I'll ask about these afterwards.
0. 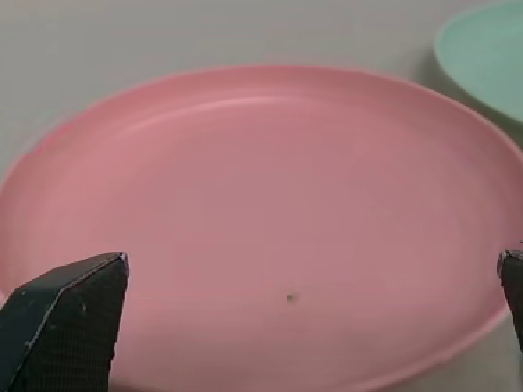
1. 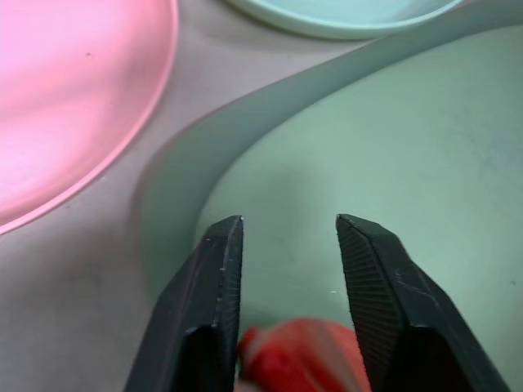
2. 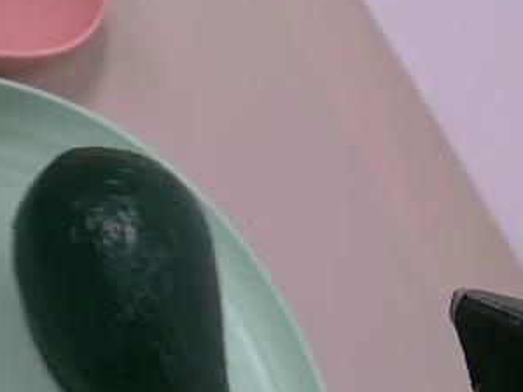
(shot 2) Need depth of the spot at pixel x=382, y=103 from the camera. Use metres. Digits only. 0.557
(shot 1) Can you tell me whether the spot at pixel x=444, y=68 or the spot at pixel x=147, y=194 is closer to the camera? spot at pixel x=147, y=194
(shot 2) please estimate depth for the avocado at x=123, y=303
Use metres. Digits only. 0.164
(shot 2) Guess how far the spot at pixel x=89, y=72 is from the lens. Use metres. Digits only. 0.288
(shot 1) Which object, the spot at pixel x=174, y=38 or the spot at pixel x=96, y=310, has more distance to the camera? spot at pixel x=174, y=38
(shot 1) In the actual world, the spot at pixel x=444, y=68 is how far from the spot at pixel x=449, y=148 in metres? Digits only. 0.049
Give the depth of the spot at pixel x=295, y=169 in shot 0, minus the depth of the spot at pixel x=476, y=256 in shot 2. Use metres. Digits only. -0.281
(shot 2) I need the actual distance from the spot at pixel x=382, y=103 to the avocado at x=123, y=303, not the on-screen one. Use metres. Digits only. 0.422
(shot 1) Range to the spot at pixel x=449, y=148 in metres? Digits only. 0.164
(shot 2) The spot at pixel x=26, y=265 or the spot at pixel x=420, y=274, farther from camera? spot at pixel x=420, y=274
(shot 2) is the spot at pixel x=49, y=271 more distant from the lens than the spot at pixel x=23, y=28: no
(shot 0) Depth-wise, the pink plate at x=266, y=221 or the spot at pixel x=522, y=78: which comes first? pink plate at x=266, y=221
